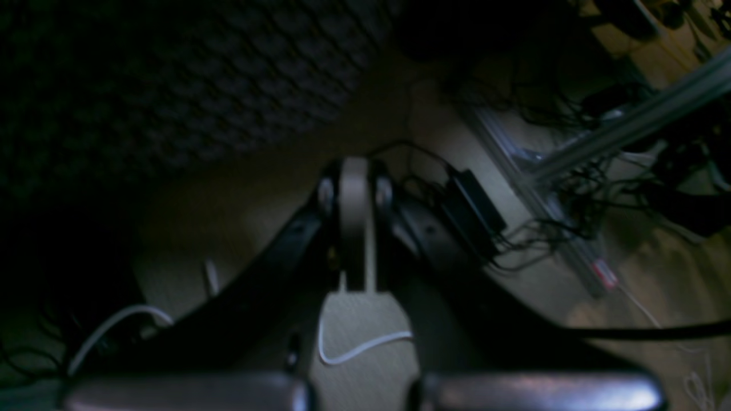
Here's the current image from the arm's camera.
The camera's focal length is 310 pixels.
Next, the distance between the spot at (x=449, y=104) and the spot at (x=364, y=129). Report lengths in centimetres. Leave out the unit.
32.5

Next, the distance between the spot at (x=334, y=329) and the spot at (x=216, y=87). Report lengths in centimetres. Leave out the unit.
56.8

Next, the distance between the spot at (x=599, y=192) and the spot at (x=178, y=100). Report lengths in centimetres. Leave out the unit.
121.5

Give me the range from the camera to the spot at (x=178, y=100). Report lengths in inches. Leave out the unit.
11.2

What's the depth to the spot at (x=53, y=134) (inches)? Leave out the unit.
9.6

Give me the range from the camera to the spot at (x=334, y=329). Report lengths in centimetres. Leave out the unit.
70.1

